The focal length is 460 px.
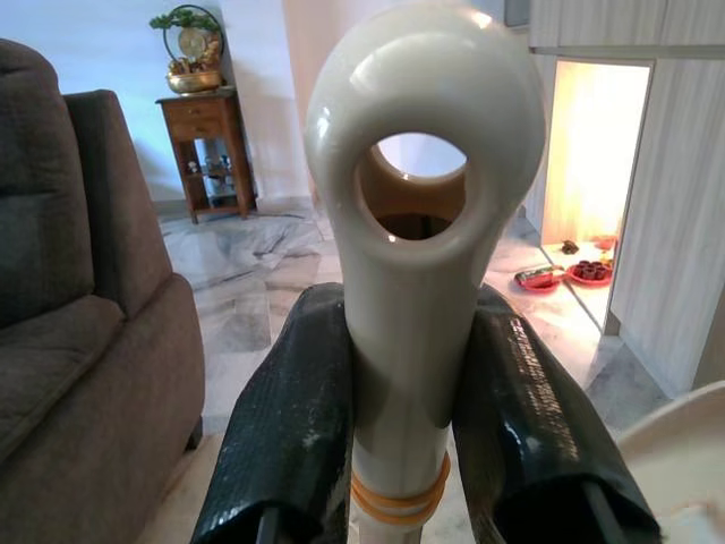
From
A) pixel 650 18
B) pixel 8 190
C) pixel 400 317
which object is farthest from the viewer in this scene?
pixel 650 18

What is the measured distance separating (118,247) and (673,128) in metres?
1.108

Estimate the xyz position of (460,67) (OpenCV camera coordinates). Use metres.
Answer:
(0.013, -0.029, 0.066)

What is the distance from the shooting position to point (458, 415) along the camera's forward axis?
8.1cm

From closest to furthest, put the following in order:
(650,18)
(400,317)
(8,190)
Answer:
(400,317)
(8,190)
(650,18)

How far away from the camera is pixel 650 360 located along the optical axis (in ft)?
3.621

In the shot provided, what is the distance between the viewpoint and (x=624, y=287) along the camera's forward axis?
3.922 ft

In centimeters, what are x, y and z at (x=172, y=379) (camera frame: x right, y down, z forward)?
(-36.9, 20.7, 87.3)

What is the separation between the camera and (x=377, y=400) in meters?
0.078

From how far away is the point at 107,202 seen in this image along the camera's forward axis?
78.5 cm

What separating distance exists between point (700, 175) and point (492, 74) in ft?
3.373

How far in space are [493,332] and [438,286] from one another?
20mm

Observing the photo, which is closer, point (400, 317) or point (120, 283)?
point (400, 317)

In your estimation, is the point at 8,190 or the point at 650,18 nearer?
the point at 8,190

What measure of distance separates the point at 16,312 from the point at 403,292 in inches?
35.49

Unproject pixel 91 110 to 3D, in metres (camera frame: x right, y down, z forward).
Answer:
(-0.469, -0.271, 0.780)

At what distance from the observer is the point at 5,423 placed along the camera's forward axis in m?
0.547

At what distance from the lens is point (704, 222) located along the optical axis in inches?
34.29

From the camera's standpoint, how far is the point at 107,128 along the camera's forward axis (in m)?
0.791

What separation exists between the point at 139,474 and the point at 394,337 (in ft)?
2.905

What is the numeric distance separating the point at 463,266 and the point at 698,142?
3.449 ft

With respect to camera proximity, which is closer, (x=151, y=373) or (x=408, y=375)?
(x=408, y=375)

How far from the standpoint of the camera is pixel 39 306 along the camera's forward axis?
2.479ft
